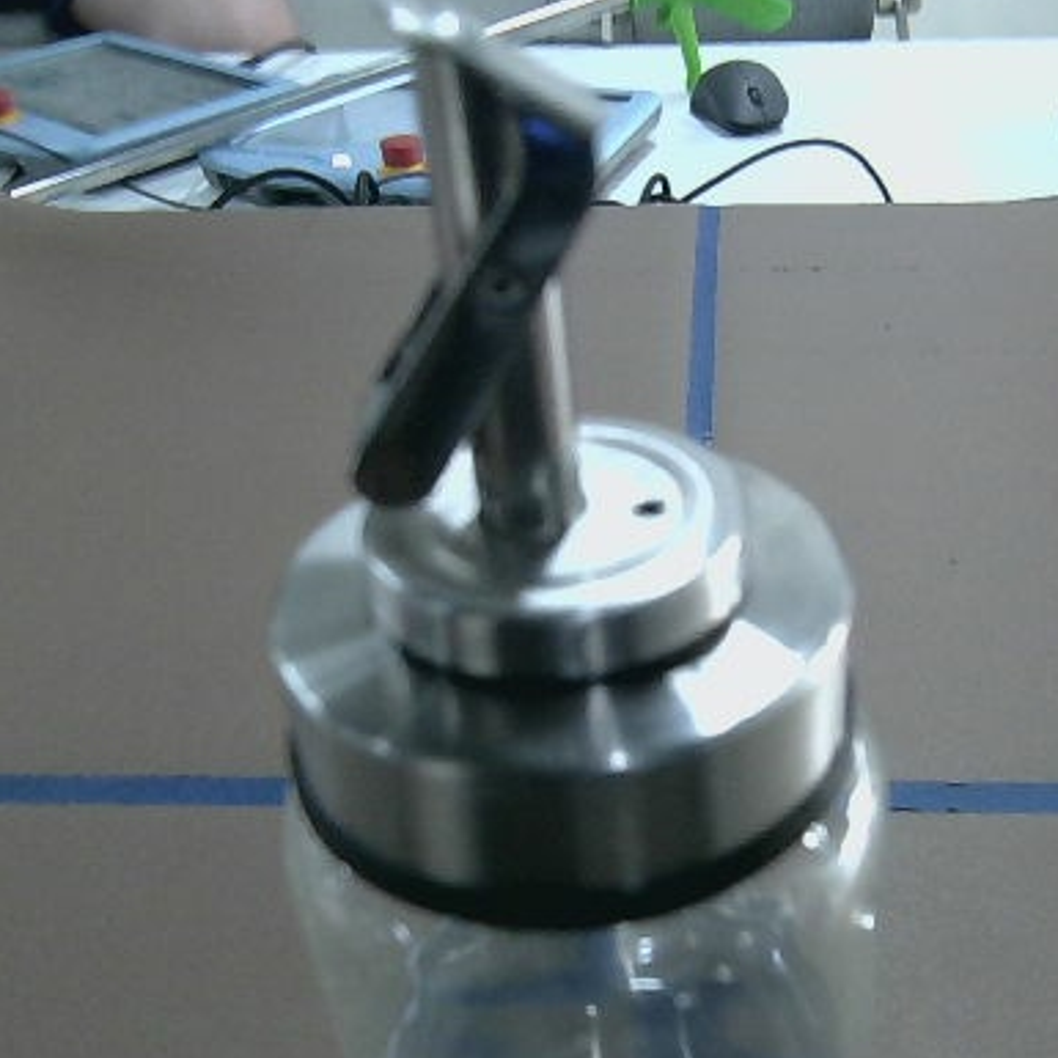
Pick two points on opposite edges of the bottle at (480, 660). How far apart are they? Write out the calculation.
True size ≈ 4.8 cm
Edges: (276, 660), (847, 660)
Size in the image = 847 − 276 = 571 px
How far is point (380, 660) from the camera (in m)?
0.103
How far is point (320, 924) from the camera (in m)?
0.116
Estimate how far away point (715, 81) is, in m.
1.041
